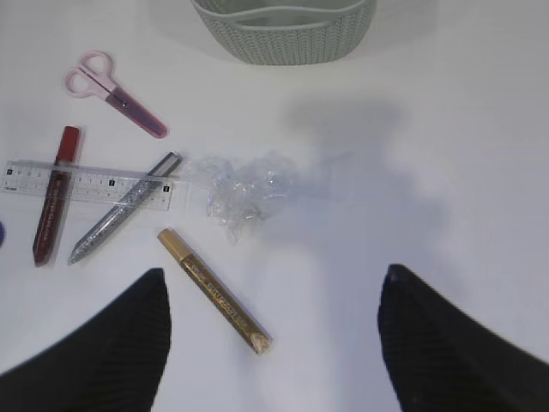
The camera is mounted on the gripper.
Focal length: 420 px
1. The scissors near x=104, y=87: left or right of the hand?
Left.
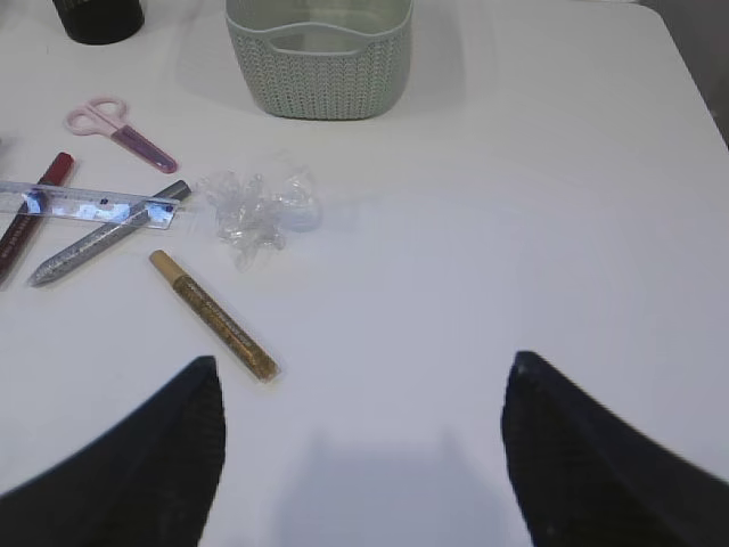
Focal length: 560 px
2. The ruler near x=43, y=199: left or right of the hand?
Left.
